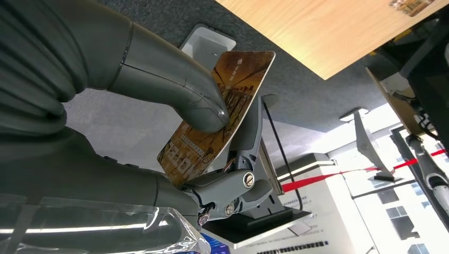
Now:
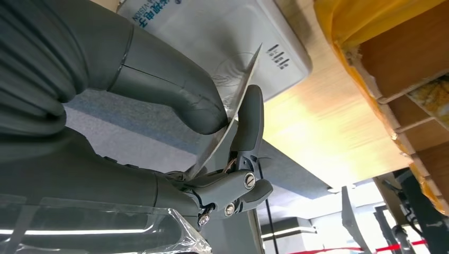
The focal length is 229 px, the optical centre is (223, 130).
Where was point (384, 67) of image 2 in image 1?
out of view
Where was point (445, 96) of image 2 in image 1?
out of view
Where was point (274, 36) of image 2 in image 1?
out of view
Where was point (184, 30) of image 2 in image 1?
out of view
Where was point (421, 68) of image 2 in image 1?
out of view
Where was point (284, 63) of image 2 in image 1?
out of view
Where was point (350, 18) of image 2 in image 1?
out of view
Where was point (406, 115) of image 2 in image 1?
out of view
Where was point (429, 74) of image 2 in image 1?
out of view
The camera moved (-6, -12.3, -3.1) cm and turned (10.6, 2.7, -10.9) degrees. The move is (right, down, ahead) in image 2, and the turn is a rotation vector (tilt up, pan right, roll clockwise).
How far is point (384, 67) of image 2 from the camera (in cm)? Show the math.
Same point in image 1: out of view, so can't triangulate
Estimated depth ≈ 12.6 cm
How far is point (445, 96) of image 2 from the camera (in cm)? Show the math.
Same point in image 1: out of view, so can't triangulate
Estimated depth ≈ 10.4 cm
